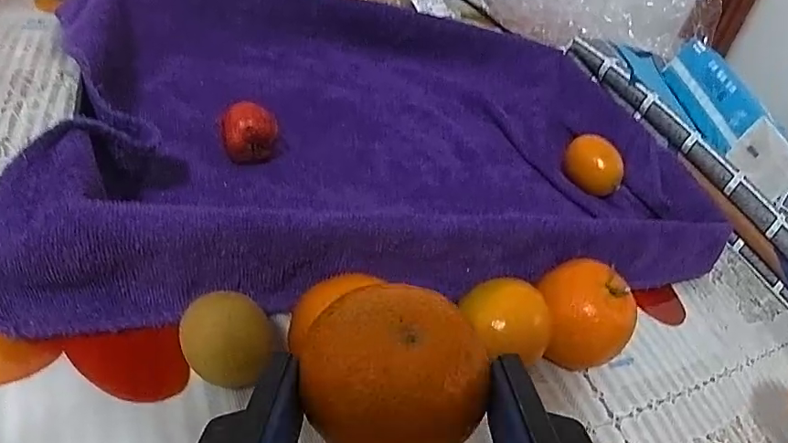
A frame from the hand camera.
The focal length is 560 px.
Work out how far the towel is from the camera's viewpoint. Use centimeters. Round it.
The depth is 27 centimetres.
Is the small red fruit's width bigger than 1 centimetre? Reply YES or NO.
YES
